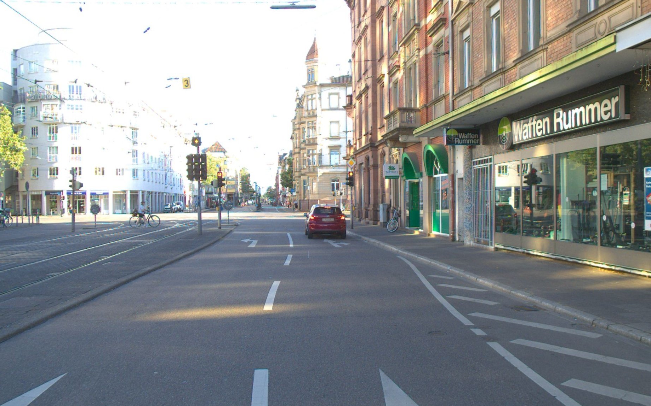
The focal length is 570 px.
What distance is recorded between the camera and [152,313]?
7.95 meters

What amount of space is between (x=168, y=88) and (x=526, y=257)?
50.1ft

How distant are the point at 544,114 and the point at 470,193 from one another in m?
5.76

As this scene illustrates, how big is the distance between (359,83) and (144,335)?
3466 cm

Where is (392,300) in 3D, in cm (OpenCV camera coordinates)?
(107, 149, 910)

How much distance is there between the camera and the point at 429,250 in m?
17.8

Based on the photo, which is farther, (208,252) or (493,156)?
(208,252)

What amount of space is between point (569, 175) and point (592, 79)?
2701 mm

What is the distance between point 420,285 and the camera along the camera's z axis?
425 inches

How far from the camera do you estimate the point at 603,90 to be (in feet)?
37.2

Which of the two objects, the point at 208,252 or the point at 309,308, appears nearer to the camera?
the point at 309,308

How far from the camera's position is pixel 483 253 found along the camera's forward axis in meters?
16.2

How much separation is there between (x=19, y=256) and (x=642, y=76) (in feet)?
53.4

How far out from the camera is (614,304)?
837 centimetres

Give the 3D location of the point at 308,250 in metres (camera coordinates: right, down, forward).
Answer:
(-0.55, 1.51, 18.83)

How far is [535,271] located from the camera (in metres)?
12.1

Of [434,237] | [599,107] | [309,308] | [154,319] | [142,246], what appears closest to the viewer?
[154,319]

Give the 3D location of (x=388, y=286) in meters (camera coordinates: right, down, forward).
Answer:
(1.16, 1.47, 10.51)

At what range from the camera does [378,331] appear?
694 centimetres

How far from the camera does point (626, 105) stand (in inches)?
412

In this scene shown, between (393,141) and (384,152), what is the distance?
5.61 metres

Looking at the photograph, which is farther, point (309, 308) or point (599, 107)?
point (599, 107)

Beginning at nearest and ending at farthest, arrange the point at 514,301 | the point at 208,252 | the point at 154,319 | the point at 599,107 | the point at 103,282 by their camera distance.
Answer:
the point at 154,319
the point at 514,301
the point at 103,282
the point at 599,107
the point at 208,252
